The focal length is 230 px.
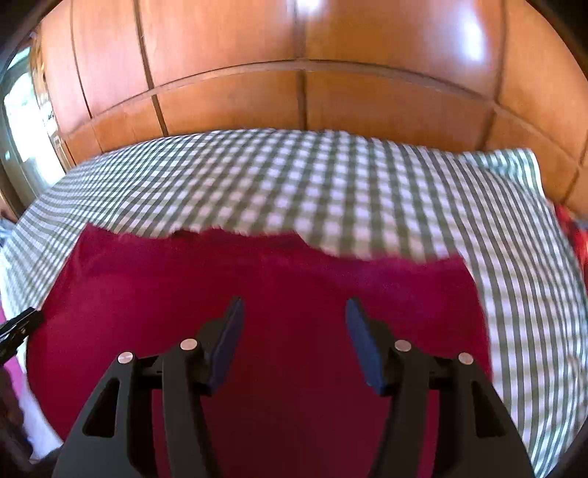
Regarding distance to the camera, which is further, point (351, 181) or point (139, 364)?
point (351, 181)

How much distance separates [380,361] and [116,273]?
0.218 meters

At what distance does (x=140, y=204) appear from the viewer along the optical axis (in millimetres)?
274

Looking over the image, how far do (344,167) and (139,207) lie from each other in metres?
0.294

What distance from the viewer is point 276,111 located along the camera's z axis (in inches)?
16.24

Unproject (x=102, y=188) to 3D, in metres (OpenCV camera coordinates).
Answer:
(-0.388, -0.122, 0.334)

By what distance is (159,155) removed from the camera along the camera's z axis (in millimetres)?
376

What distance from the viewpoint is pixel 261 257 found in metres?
0.168

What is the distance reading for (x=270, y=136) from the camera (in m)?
0.362

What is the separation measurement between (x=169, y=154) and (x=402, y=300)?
440 millimetres

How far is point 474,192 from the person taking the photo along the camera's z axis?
0.263 meters

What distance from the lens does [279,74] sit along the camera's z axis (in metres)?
0.349

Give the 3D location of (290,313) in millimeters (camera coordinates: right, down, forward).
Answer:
(-2, 41, 142)

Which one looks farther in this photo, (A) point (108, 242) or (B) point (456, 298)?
(A) point (108, 242)

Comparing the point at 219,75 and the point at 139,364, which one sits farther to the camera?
the point at 219,75

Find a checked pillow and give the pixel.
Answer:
(515, 165)

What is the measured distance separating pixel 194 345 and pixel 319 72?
45.2cm

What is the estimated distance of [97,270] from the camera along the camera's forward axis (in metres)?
0.167

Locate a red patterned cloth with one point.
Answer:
[573, 228]
